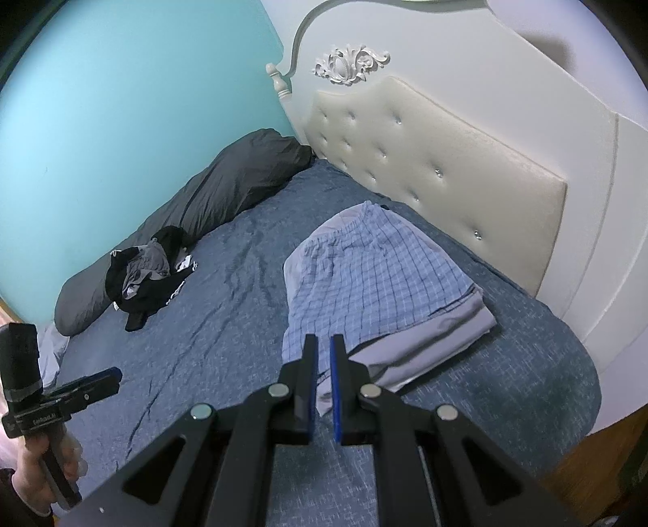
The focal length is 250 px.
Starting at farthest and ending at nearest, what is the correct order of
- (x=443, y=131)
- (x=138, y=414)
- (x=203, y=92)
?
(x=203, y=92), (x=138, y=414), (x=443, y=131)

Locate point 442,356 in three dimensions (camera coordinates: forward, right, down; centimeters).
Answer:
(27.3, 14.7, 9.6)

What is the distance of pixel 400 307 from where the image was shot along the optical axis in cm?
28.3

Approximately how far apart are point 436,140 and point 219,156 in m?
1.026

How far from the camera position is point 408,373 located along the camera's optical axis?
278mm

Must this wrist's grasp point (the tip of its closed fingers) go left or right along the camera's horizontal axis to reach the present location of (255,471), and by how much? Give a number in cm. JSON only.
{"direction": "left", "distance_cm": 1.7}

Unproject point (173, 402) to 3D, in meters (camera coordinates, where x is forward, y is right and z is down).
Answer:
(0.483, -0.371, 0.307)

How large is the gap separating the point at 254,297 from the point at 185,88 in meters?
1.130

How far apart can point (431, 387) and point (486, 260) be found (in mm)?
269

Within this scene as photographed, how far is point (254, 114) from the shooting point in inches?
40.92

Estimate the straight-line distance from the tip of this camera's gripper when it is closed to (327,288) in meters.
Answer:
0.239

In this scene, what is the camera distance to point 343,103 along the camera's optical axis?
56.0 cm

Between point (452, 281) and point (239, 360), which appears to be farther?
point (239, 360)

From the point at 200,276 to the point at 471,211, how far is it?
2.785ft

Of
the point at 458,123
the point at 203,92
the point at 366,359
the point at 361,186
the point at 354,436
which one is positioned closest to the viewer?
the point at 354,436

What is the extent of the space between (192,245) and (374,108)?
0.930 m

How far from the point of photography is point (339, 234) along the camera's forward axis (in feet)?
1.444

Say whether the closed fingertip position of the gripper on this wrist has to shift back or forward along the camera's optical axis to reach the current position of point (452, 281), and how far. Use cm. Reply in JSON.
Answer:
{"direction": "forward", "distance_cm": 13.9}

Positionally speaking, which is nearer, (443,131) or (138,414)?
(443,131)

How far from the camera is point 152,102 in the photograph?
788 mm

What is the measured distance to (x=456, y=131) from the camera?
0.998 feet

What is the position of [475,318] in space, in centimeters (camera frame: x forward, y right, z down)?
(26.5, 18.9, 4.9)

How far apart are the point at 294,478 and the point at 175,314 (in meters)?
0.657

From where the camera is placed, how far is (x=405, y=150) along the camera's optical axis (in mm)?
465

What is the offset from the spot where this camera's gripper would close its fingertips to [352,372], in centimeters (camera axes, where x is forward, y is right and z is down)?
(-3.5, 1.1, 0.1)

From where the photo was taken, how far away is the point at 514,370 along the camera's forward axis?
0.255 m

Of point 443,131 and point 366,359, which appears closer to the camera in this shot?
point 366,359
